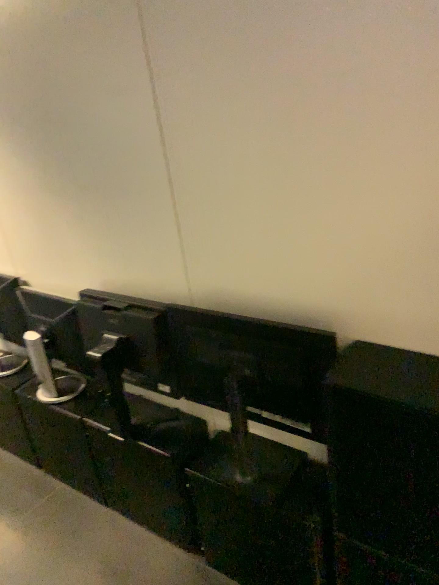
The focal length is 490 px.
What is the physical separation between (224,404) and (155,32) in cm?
107

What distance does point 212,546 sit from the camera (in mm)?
1732

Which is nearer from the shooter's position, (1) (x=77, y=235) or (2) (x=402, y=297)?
(2) (x=402, y=297)

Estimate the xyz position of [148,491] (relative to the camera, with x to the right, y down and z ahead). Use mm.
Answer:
(-266, 781, 1852)

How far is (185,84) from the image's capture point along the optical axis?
50.0 inches

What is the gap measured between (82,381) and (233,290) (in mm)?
1027

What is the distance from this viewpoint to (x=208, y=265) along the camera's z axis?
1477mm

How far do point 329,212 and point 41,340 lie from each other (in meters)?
1.35

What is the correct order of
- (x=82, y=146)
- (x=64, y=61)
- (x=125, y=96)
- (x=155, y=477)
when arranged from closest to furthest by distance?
(x=125, y=96) → (x=64, y=61) → (x=82, y=146) → (x=155, y=477)

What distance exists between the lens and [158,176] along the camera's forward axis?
1.45m

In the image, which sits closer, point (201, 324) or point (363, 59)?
point (363, 59)

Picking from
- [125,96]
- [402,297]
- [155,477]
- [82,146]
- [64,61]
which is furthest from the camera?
[155,477]

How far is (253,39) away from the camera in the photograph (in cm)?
111

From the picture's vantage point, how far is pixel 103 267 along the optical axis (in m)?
1.80

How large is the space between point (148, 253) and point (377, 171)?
0.81 m

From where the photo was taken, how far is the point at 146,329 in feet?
5.21

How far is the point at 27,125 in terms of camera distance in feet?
5.67

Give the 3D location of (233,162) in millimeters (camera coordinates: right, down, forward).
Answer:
(39, -325, 1276)

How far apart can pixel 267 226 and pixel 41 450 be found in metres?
1.72

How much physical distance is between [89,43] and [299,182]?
763 mm

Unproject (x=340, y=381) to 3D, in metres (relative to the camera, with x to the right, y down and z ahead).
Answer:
(0.30, 0.24, 1.21)

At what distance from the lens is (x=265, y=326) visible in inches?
54.7

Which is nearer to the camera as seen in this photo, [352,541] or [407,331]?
[407,331]
